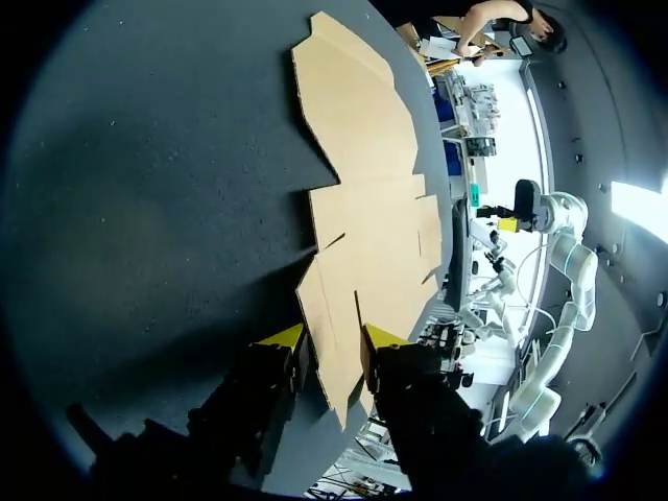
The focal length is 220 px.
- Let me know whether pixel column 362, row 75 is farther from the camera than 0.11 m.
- yes
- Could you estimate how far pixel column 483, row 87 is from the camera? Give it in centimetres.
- That's 288 cm.
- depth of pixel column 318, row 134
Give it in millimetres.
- It's roughly 133 mm from the lens.
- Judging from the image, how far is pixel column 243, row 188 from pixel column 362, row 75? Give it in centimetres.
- ~19 cm
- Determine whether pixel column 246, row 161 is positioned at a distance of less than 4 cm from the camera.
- no
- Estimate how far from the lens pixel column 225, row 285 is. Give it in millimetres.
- About 90 mm.
